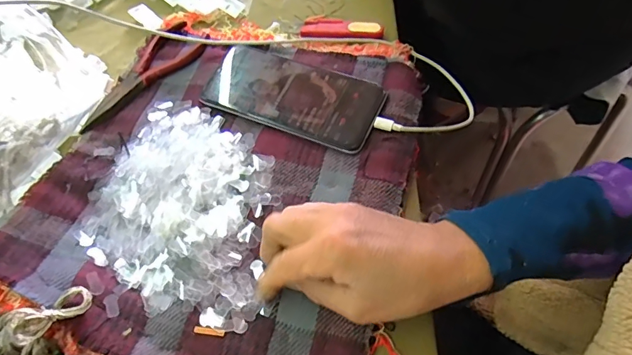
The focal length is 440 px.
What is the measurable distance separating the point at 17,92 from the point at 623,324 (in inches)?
21.32

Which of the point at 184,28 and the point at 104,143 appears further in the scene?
the point at 184,28

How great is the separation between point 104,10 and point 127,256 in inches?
13.49

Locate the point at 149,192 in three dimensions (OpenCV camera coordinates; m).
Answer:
(-0.134, 0.012, 0.359)

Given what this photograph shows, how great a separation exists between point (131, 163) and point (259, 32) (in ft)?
0.629

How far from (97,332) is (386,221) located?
8.17 inches

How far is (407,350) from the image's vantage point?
30.3 centimetres

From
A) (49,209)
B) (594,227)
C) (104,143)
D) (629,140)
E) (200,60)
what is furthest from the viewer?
(629,140)

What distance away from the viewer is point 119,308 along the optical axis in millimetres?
314

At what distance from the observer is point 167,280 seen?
1.071ft

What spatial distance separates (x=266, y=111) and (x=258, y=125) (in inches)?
0.56

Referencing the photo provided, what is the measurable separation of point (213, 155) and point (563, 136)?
3.661ft

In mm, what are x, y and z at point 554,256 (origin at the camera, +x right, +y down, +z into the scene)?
(157, 52, 293)

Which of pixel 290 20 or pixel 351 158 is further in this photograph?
pixel 290 20

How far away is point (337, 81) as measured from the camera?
402 millimetres

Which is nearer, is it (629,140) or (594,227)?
(594,227)

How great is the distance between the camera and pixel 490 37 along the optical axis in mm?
623

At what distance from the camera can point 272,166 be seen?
0.372 meters

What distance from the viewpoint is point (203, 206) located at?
0.353 m

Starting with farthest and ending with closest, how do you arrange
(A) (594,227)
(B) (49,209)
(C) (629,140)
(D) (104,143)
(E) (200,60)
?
(C) (629,140), (E) (200,60), (D) (104,143), (B) (49,209), (A) (594,227)

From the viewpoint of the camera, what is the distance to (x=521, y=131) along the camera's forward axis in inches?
33.06

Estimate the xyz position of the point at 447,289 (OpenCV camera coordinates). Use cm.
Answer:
(8.0, 6.8, 27.1)

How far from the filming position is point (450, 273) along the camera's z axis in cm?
26.9
